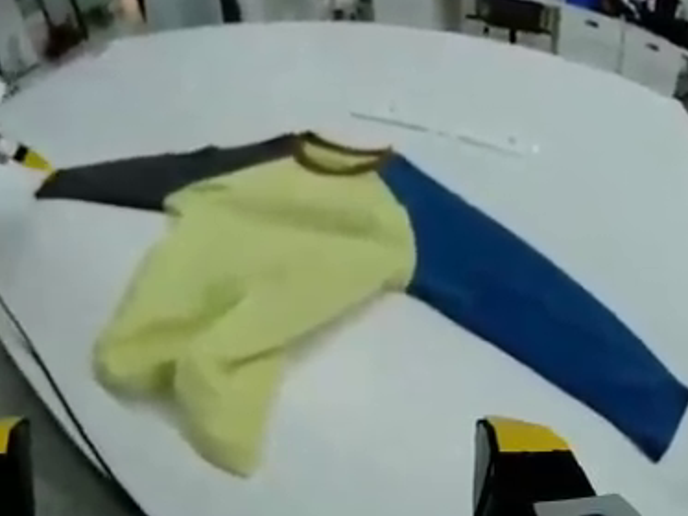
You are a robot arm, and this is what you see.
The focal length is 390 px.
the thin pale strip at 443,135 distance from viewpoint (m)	0.541
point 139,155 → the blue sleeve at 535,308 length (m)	0.598
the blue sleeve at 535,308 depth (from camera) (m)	0.327
